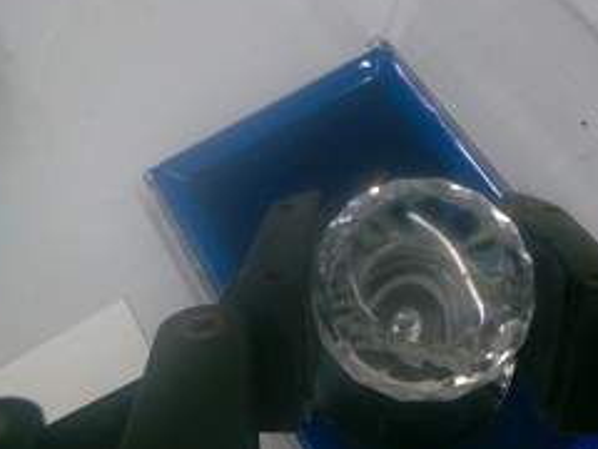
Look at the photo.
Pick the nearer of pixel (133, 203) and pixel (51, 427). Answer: Looks like pixel (51, 427).
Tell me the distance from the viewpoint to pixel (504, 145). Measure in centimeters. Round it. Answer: Pixel (504, 145) sits about 17 centimetres away.
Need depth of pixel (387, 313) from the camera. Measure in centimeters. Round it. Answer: Estimated at 8 centimetres.
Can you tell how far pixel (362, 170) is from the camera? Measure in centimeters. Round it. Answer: About 16 centimetres.
